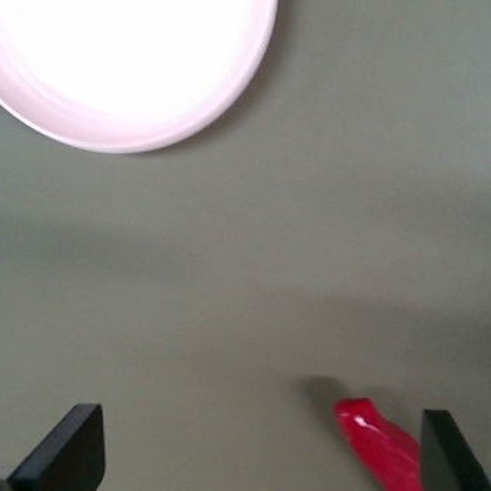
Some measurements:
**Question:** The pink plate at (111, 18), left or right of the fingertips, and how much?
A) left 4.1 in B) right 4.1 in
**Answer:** A) left 4.1 in

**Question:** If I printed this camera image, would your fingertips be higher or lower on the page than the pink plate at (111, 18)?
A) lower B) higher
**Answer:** A) lower

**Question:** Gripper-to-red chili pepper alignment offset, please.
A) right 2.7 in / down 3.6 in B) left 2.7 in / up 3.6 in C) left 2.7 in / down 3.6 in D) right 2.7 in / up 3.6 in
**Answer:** A) right 2.7 in / down 3.6 in

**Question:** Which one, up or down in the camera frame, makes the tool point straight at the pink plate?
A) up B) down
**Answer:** A) up

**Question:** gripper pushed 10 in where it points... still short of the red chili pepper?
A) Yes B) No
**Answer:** B) No

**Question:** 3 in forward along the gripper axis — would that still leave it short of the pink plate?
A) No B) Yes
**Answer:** B) Yes

